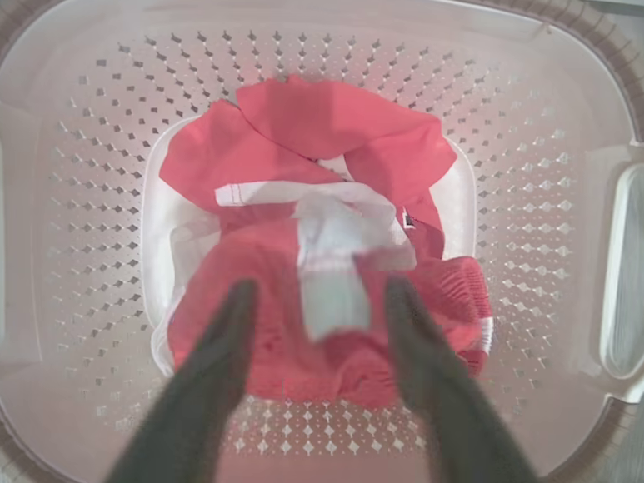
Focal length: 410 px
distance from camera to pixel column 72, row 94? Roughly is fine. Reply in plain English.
About 242mm from the camera.
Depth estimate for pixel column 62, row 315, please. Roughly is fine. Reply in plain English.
Around 264mm.
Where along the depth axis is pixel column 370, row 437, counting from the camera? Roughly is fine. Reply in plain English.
231mm from the camera.
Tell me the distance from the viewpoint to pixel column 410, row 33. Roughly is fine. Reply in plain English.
Somewhere near 205mm.
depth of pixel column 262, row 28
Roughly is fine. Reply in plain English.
209mm, roughly.
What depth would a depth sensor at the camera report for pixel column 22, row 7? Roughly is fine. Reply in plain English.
Approximately 178mm.
